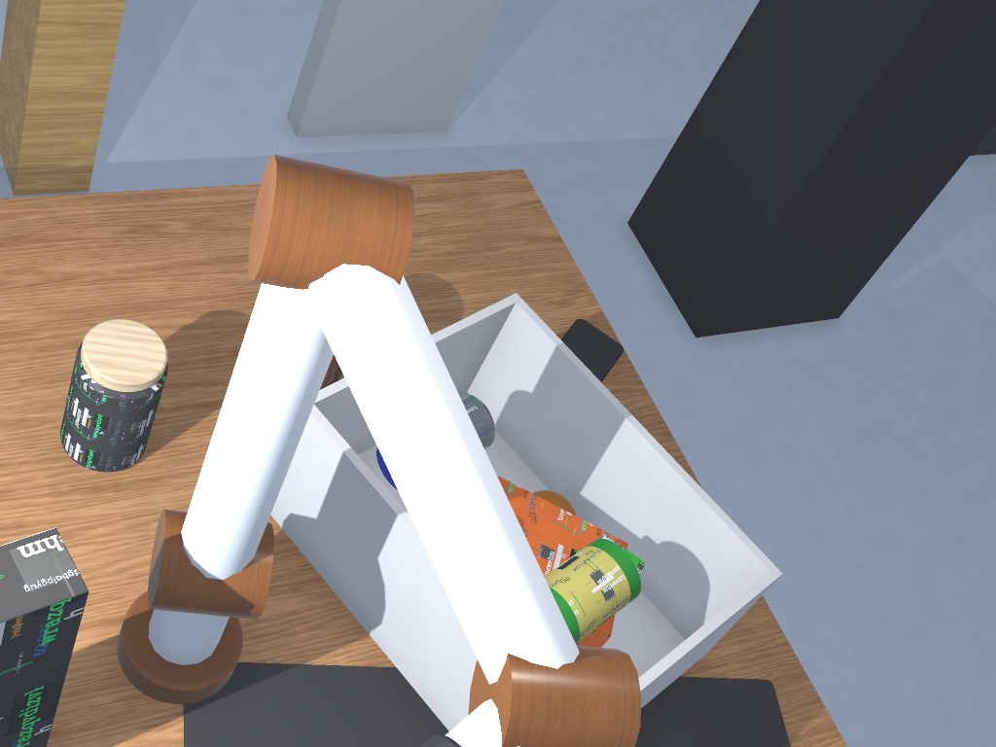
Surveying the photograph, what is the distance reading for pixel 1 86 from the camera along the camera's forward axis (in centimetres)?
269.2

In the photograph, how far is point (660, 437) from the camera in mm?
1703

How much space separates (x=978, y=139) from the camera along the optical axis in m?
2.933

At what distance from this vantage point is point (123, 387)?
130.7cm

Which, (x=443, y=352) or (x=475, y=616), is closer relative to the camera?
(x=475, y=616)

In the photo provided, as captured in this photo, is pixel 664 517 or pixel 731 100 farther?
pixel 731 100

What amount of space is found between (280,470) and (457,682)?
0.345m

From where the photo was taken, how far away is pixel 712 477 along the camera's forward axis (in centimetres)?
290.0

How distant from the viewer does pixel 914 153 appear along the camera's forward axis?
2872 millimetres

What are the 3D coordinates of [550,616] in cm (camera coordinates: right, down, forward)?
(3.4, 15.7, 92.5)

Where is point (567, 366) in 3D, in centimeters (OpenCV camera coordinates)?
(7.2, -0.8, 148.9)

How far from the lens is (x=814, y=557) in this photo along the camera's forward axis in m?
2.860

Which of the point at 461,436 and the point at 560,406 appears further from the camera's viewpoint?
the point at 560,406

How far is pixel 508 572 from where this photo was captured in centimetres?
91.5

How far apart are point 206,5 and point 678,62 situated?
4.143ft

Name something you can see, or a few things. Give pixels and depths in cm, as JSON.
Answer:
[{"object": "jar", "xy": [114, 395], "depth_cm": 131.2}]

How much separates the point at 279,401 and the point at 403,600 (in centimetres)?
38.0

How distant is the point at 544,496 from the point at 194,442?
0.366 metres
